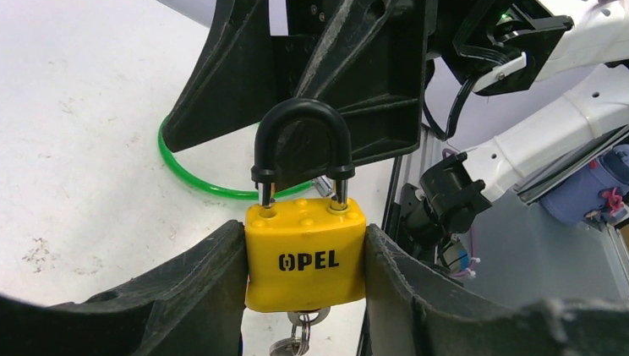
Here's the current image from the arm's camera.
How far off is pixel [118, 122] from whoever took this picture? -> The depth is 49.6 centimeters.
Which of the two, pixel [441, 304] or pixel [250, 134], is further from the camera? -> Pixel [250, 134] is the more distant one.
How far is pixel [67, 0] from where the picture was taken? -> The depth is 60.9 centimeters.
